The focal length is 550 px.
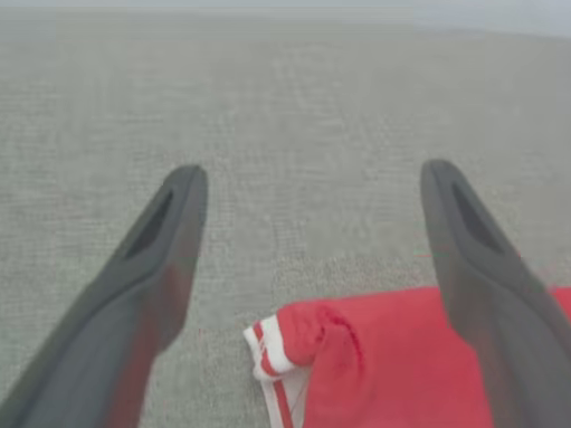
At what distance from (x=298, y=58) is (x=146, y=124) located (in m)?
0.127

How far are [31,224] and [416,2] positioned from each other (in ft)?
1.767

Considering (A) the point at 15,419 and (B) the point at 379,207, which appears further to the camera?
(B) the point at 379,207

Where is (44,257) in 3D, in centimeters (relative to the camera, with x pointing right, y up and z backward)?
(-10.2, -1.7, -24.7)

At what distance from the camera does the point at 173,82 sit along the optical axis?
1.129 ft

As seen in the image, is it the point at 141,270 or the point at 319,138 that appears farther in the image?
the point at 319,138

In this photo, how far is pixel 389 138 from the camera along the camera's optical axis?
332 millimetres

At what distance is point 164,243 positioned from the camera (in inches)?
3.52

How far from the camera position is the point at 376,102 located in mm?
355

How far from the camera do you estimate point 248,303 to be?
0.808 feet

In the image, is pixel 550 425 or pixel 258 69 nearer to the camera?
pixel 550 425

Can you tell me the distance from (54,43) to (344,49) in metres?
0.200

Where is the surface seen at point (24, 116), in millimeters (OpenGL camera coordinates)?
(-141, 53, -305)

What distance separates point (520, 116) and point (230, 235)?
23.0 centimetres

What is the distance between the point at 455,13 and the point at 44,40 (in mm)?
500

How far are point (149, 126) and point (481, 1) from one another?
521 millimetres

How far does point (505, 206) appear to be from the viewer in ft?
1.000

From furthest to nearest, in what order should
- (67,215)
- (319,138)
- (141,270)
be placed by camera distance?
(319,138), (67,215), (141,270)

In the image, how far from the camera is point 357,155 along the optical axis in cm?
31.6

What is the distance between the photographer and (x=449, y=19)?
2.171ft

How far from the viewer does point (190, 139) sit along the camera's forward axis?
0.307 m

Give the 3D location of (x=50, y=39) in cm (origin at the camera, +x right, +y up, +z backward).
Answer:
(-15.4, 11.5, -36.3)

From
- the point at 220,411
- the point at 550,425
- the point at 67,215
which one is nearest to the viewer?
the point at 550,425
